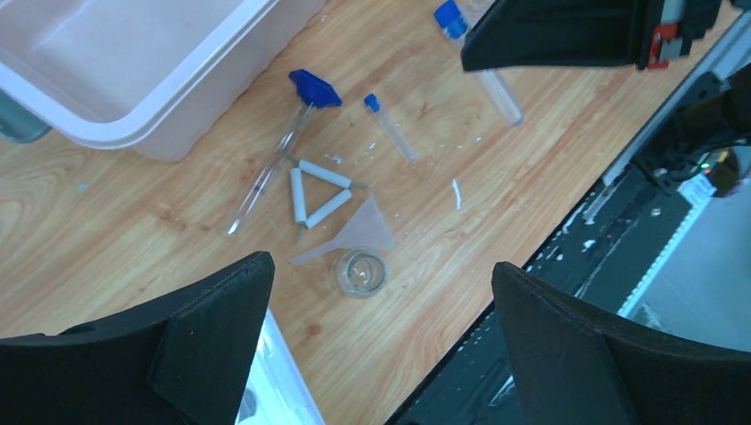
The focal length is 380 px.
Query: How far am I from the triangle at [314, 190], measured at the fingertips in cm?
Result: 25.2 centimetres
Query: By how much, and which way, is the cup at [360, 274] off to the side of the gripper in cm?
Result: left: 2.2 centimetres
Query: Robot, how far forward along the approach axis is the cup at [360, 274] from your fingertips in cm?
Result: 11.4 centimetres
